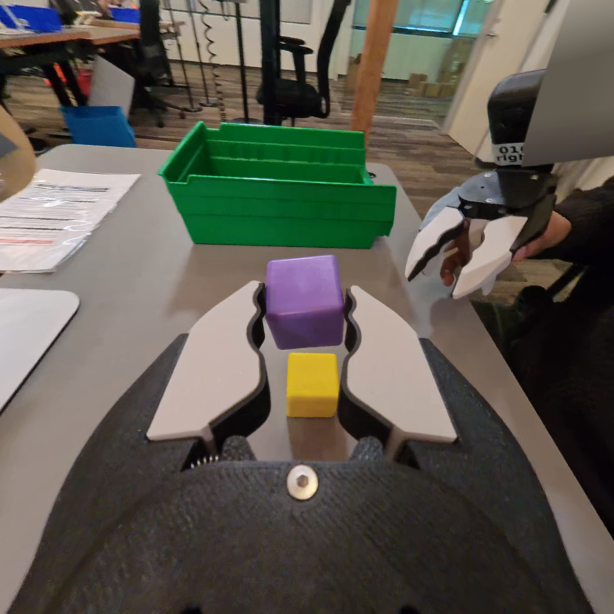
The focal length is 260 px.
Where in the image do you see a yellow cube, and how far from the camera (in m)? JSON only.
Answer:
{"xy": [312, 385], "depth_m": 0.202}

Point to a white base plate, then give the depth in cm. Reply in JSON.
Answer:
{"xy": [26, 325], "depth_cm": 26.3}

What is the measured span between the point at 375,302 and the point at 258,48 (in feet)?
22.440

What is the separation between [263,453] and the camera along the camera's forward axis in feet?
0.674

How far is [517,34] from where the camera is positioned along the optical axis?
2.325 m

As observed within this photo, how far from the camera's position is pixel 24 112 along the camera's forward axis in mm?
2832

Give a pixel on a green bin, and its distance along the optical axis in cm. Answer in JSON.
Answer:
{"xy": [279, 199], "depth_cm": 32.0}

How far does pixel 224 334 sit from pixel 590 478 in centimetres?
34.4

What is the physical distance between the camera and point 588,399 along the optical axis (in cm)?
24.9

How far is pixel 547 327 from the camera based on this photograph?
1.070ft

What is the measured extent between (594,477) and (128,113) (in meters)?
3.523

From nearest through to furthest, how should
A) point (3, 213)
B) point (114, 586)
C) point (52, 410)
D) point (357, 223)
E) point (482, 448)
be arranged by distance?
point (114, 586), point (482, 448), point (52, 410), point (357, 223), point (3, 213)

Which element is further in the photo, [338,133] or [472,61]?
[472,61]

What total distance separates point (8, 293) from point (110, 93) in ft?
10.315

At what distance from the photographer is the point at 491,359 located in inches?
10.95

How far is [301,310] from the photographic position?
0.430 ft

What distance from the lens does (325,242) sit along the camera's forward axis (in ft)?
1.252

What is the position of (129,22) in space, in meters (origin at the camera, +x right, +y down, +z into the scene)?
(-1.981, -3.184, 2.884)

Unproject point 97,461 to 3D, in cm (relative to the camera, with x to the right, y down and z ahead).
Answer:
(-4.6, 3.4, 5.7)

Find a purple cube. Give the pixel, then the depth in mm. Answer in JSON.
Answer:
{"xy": [304, 299], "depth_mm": 134}

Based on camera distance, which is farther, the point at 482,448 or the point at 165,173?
the point at 165,173

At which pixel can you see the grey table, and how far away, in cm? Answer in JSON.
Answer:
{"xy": [133, 299], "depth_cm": 30.1}
